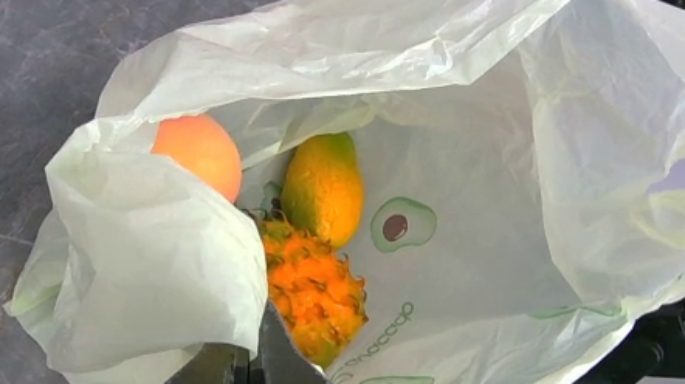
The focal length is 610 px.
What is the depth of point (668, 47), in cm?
21.6
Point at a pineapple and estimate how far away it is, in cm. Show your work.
Position in the image: (318, 298)
Opposite edges: (278, 220), (346, 343)
Size in the image = √((346 − 278)² + (343 − 220)²) = 141 px
True size ≈ 9.0 cm
Depth = focal length × true size / size in the image = 610 × 9.0 / 141 = 38.9 cm
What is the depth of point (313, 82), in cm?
19.6
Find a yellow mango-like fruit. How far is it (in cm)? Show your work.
Position in the image: (321, 189)
Opposite edges: (282, 190), (363, 190)
Size in the image = 363 − 282 = 81 px
True size ≈ 6.3 cm
Depth = focal length × true size / size in the image = 610 × 6.3 / 81 = 47.4 cm
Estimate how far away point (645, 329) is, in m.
0.526
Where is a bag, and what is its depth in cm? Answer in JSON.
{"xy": [577, 242], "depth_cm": 29.9}
